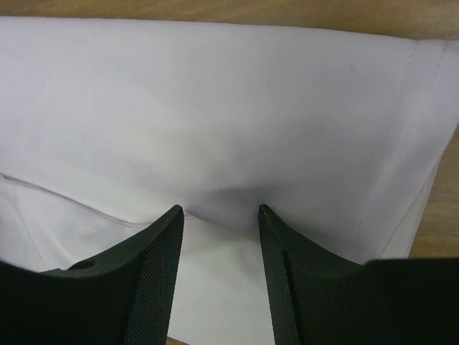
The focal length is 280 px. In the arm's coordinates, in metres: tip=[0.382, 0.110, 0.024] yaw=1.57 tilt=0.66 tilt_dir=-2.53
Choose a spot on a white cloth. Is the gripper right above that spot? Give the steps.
White cloth: at (131, 118)
Where the gripper would land: (228, 202)
Offset right in the image ≈ -0.059 m
Offset up in the image ≈ 0.044 m
Image right, in the arm's axes = (cos(yaw), sin(yaw)) = (cos(1.57), sin(1.57)) = (0.001, 1.000)
Image up, in the arm's axes = (-sin(yaw), cos(yaw)) = (-1.000, 0.001)
Move = offset right × image right + offset up × image up = -0.059 × (0.001, 1.000) + 0.044 × (-1.000, 0.001) = (-0.044, -0.059) m
Target = tip + move = (0.382, 0.110) + (-0.044, -0.059) = (0.338, 0.051) m
Distance to move = √((-0.044)² + (-0.059)²) = 0.074 m
Lined up (within 0.02 m)? 0.074 ≥ 0.02, so no
